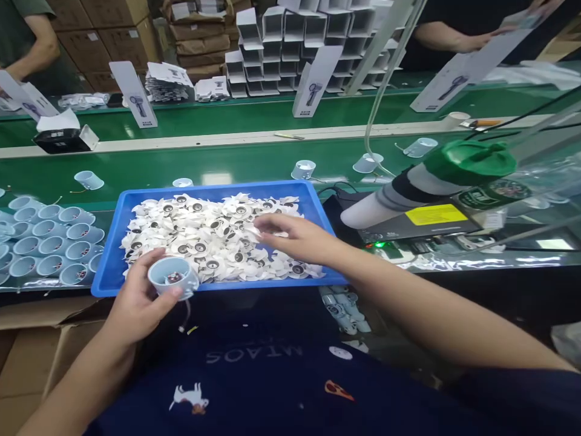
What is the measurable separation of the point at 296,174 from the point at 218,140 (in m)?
0.341

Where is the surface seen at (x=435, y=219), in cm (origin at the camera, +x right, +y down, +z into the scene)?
(27.7, 0.5, 52.4)

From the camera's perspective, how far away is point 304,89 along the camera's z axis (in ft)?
2.406

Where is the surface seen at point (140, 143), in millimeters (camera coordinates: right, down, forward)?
(-542, -378, 573)

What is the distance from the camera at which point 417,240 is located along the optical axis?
504 mm

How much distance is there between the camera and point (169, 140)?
61.0 cm

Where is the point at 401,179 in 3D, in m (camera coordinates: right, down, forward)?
(0.129, -0.064, 0.305)

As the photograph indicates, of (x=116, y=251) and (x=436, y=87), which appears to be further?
(x=436, y=87)

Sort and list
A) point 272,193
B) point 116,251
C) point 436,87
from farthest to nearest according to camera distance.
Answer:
point 436,87 > point 272,193 > point 116,251

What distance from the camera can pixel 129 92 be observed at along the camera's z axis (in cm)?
50.6

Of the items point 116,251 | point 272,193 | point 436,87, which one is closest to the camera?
point 116,251

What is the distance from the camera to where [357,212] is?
38.3cm

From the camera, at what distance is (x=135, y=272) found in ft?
0.590

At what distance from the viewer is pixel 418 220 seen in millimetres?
510

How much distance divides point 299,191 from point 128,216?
421mm

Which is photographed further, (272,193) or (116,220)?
(272,193)

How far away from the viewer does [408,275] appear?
0.270m

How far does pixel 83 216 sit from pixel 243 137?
609mm

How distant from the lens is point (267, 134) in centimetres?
70.7

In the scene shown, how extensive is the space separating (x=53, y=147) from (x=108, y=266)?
658 mm

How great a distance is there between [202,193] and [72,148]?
56.8cm

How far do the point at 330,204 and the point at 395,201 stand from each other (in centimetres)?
22.0
